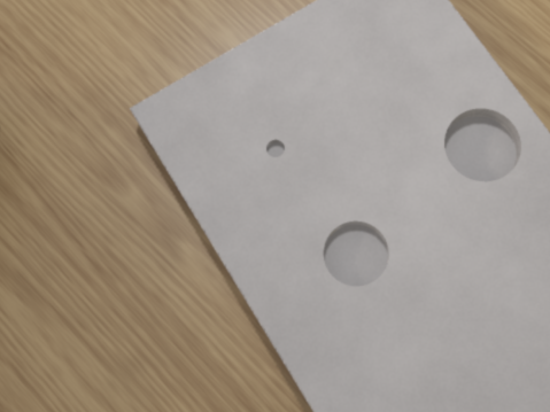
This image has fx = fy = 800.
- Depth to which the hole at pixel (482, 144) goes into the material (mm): 9
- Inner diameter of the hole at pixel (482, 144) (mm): 28
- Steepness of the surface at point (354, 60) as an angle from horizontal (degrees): 0
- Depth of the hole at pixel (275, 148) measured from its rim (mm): 4
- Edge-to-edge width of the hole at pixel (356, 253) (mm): 23
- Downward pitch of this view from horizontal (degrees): 76
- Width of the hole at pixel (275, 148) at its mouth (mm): 7
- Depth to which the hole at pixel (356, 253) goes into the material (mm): 6
